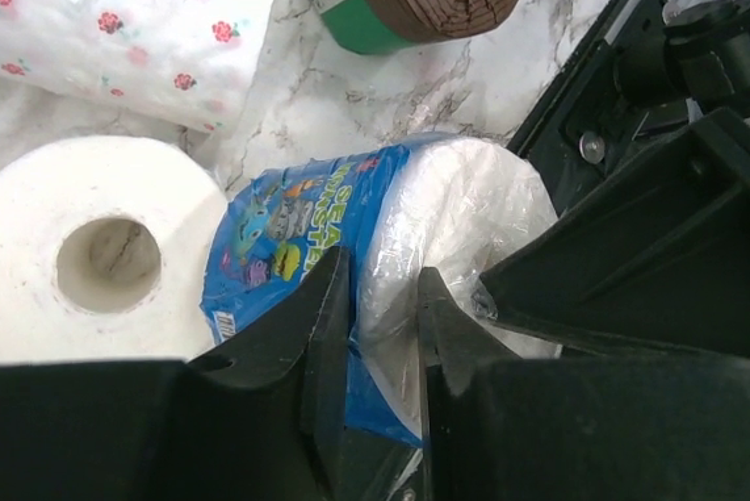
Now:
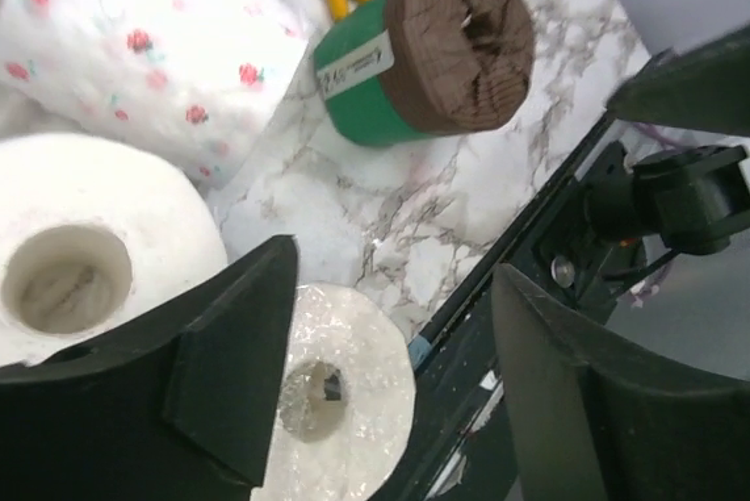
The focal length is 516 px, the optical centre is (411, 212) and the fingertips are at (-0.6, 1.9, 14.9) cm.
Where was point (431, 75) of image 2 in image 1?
out of view
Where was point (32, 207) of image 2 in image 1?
[58, 212]
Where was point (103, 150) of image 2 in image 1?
[101, 147]
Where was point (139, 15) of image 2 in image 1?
out of view
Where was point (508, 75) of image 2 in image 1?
out of view
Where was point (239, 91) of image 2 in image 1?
[218, 51]
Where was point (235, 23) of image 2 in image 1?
out of view
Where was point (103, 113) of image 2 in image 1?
[100, 94]
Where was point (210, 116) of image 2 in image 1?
[197, 80]
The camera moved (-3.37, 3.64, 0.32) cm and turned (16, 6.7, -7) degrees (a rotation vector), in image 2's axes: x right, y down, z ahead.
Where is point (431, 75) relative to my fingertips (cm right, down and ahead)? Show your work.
Same point in image 1: out of view, so can't triangulate
Depth by eye ≈ 29.2 cm
Right of the camera = (x − centre x) × depth ÷ focal length = (431 − 411) × 29.2 ÷ 516 = 1.1 cm
Down from the camera = (y − centre y) × depth ÷ focal length = (75 − 212) × 29.2 ÷ 516 = -7.8 cm
From the fingertips = (right, down, depth) − fingertips = (1.1, -7.8, 29.2) − (-0.6, 1.9, 14.9) = (1.7, -9.7, 14.3) cm
Would closing now pinch that exact spot? no
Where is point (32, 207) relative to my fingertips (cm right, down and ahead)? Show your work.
Same point in image 1: (58, 212)
Lens distortion: small
With the camera's turn undone = (58, 212) rotated by (-16, -6.7, 7) degrees = (-58, 313)
Parallax in y = 313 − 207 = 106 px
Pixels from centre = 313 − 212 = 101 px
Depth = (focal length × move down − pixels from centre × move ahead) ÷ parallax = (516 × 3.64 − 101 × 0.32) ÷ 106 = (1878.24 − 32.32) ÷ 106 = 1845.92 ÷ 106 = 17.4 cm
Right of the camera ≈ -13.0 cm
Down from the camera ≈ -0.2 cm
From the fingertips = (right, down, depth) − fingertips = (-13.0, -0.2, 17.4) − (-0.6, 1.9, 14.9) = (-12.4, -2.1, 2.5) cm
Would closing now pinch that exact spot? no
